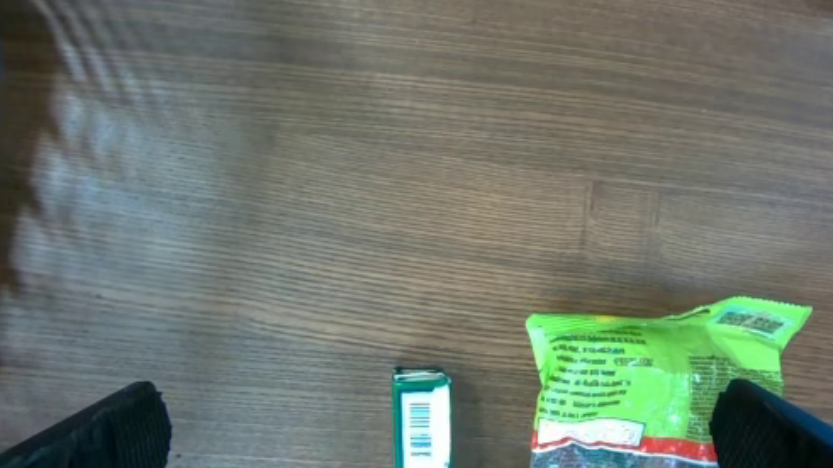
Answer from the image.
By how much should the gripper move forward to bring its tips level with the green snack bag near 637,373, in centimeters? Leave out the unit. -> 11.6
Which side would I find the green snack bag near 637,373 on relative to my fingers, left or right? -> right
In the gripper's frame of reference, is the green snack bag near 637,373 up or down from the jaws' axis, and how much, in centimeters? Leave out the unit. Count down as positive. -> 9.6
